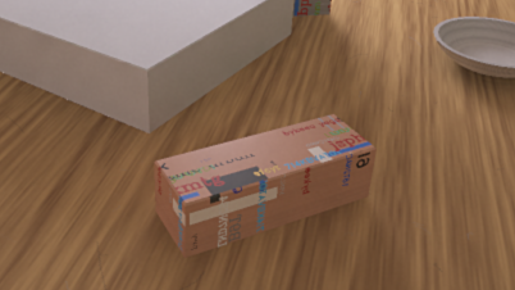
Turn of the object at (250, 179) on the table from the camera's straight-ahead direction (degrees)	58
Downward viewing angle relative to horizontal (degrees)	34
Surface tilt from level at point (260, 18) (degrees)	90
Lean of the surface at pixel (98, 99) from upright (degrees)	0
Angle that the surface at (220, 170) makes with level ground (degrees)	0
